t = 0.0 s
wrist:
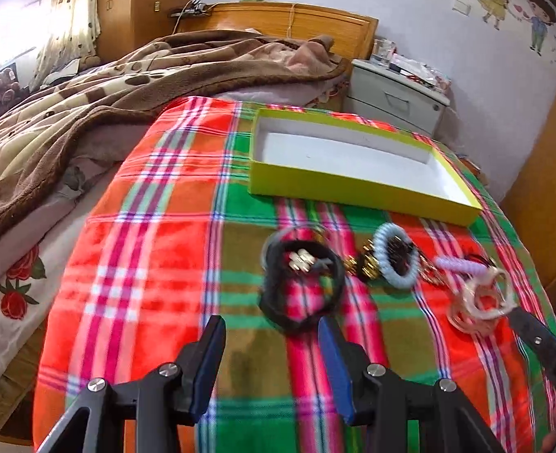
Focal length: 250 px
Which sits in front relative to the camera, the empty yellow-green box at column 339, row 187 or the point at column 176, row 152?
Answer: The empty yellow-green box at column 339, row 187
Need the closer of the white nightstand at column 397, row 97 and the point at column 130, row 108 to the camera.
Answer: The point at column 130, row 108
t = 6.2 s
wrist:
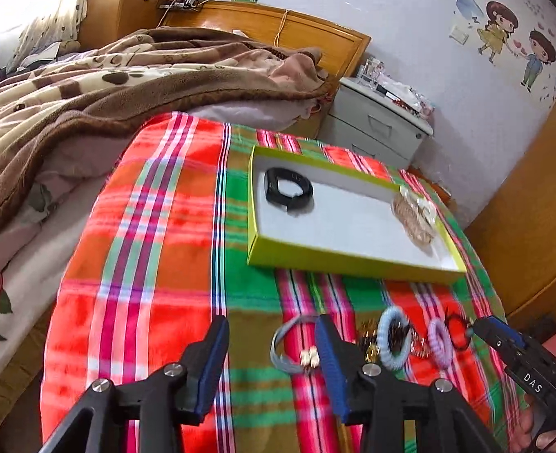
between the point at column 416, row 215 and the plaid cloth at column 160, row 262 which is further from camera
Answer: The point at column 416, row 215
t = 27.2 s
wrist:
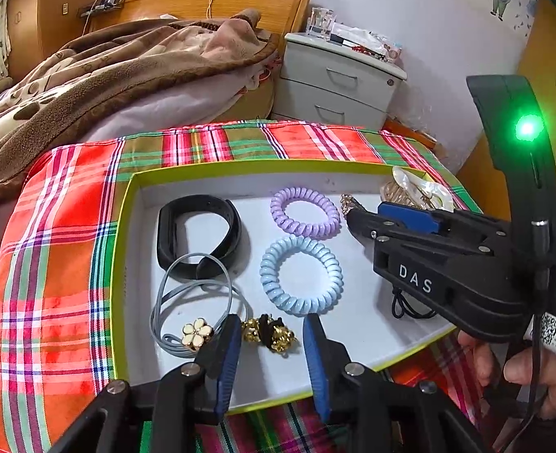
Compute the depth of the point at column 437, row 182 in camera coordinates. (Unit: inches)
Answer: 11.4 inches
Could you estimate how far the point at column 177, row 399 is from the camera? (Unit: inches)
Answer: 2.2 inches
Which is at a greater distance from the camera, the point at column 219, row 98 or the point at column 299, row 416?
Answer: The point at column 219, row 98
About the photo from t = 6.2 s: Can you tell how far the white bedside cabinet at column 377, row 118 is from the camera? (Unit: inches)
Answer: 33.6 inches
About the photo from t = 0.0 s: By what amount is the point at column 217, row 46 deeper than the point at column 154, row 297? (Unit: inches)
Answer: 35.3 inches
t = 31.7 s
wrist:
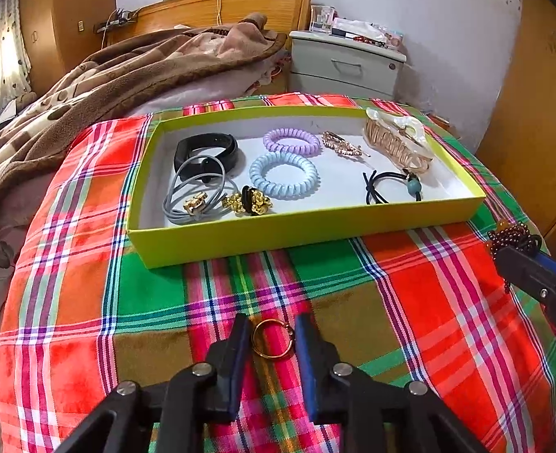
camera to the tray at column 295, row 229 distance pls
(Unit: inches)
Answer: 5.5 inches
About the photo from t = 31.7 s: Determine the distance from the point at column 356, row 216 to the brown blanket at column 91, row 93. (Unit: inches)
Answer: 20.5 inches
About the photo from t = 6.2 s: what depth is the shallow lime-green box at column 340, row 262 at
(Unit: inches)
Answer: 8.1 inches
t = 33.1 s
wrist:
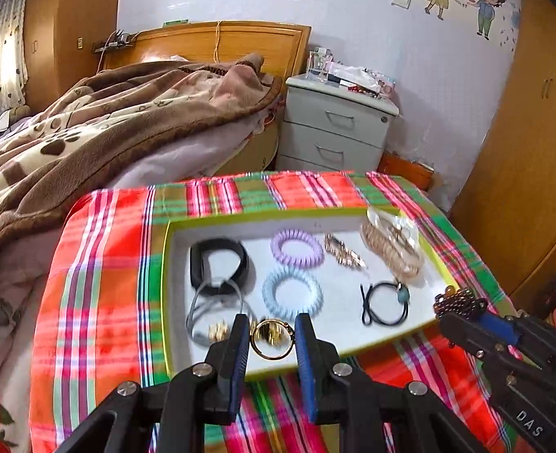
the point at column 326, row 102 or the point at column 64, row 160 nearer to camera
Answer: The point at column 64, row 160
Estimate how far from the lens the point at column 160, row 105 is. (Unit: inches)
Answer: 29.1 inches
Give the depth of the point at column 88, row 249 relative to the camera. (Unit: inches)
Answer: 8.3 inches
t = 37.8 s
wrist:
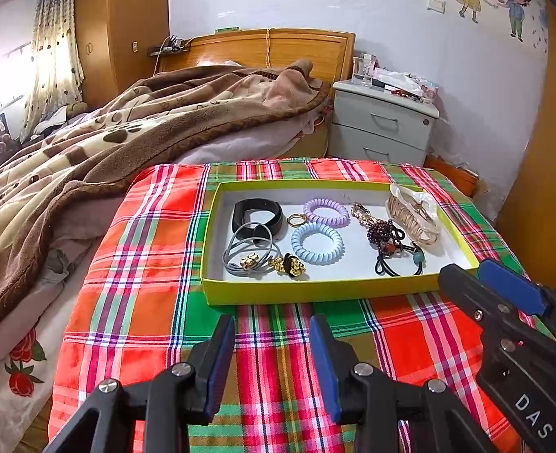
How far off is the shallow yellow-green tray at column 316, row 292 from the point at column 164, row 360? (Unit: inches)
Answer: 5.2 inches
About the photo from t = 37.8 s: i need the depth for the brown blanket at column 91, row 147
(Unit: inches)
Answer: 23.2 inches
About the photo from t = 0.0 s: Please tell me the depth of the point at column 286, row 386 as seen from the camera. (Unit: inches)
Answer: 4.7 inches
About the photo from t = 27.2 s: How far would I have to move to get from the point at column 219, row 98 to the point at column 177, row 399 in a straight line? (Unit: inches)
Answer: 22.8 inches
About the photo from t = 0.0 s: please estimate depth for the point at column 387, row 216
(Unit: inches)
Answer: 9.4 inches
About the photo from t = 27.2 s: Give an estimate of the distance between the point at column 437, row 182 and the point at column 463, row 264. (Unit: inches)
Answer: 10.3 inches
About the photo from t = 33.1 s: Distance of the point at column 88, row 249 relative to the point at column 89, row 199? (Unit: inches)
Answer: 3.8 inches
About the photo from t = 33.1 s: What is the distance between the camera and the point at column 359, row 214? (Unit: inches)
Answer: 11.4 inches
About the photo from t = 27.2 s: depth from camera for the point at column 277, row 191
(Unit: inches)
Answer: 7.9 inches
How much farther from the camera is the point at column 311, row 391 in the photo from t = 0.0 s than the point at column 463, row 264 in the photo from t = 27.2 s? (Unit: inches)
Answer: 1.4 inches
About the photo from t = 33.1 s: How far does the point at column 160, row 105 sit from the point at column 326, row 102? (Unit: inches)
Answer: 22.5 inches
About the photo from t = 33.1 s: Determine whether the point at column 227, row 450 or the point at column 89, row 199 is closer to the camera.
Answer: The point at column 227, row 450
